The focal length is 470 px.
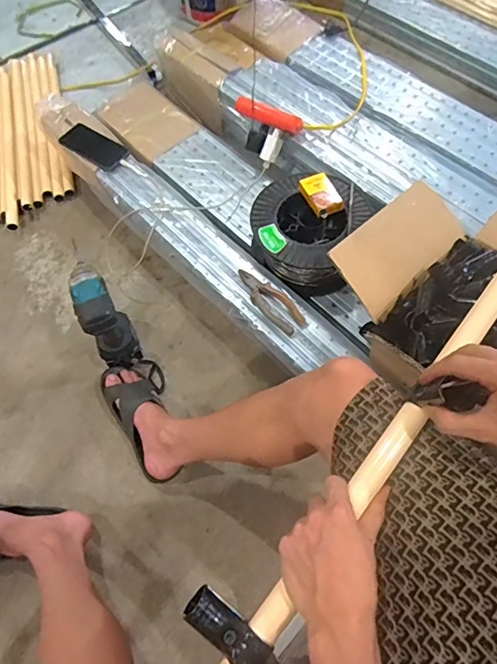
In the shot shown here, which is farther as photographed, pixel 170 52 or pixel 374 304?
pixel 170 52

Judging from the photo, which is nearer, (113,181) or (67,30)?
(113,181)

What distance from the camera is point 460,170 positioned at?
111.2 cm

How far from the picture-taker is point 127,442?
0.934 m

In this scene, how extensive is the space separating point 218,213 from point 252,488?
607 millimetres

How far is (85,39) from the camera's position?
4.992 feet

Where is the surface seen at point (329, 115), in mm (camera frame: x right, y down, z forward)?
(209, -555, 1221)

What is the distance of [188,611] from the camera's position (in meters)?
0.420

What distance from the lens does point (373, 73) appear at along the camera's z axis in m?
1.278

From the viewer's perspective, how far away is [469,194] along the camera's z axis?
1089mm

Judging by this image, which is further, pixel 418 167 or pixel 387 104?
pixel 387 104

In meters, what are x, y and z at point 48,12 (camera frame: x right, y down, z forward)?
(-0.662, -1.053, 1.568)

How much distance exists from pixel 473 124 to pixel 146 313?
928 millimetres

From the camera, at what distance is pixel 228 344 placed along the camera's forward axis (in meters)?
1.022

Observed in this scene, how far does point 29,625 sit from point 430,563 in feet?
2.334

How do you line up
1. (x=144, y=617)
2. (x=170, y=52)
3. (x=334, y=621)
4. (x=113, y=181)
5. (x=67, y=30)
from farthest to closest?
1. (x=67, y=30)
2. (x=170, y=52)
3. (x=113, y=181)
4. (x=144, y=617)
5. (x=334, y=621)

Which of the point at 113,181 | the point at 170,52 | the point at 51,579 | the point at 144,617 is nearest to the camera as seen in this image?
the point at 51,579

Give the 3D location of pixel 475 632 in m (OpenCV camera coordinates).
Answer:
(0.181, 0.240, 0.380)

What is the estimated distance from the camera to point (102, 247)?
115.4 centimetres

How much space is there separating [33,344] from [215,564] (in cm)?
60.1

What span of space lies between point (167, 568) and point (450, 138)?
45.06 inches

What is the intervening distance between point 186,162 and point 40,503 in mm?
817

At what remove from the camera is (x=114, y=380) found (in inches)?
37.20
